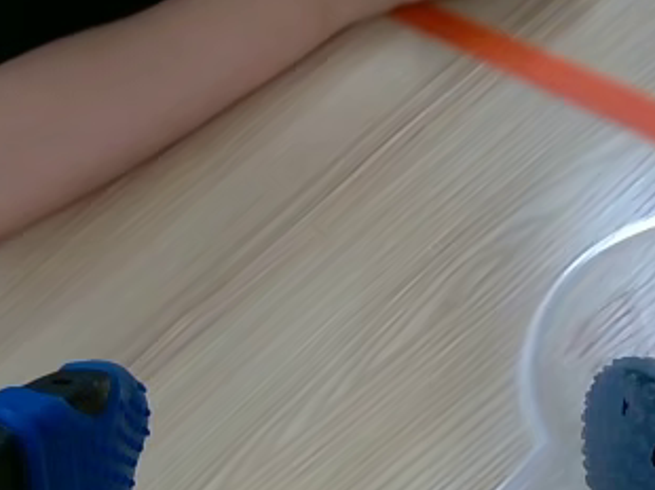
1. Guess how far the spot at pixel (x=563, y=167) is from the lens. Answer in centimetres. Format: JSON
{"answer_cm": 37.0}
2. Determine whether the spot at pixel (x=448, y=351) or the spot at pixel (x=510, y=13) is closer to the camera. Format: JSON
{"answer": "spot at pixel (x=448, y=351)"}
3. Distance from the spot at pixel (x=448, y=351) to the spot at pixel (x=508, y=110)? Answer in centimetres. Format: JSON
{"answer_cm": 13.5}
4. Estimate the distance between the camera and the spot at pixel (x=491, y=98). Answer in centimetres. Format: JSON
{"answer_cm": 41.9}
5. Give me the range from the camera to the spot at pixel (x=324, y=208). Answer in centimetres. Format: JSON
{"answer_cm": 41.7}
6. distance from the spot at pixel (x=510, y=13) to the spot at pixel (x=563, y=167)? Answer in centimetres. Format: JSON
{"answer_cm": 12.2}
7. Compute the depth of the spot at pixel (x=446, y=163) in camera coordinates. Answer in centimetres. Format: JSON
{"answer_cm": 40.2}
